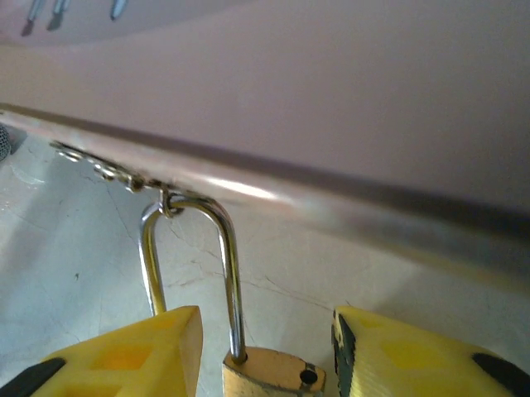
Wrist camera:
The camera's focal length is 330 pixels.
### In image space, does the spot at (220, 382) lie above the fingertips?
no

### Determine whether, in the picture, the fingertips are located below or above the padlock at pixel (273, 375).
above

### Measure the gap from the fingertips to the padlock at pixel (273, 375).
1.9cm

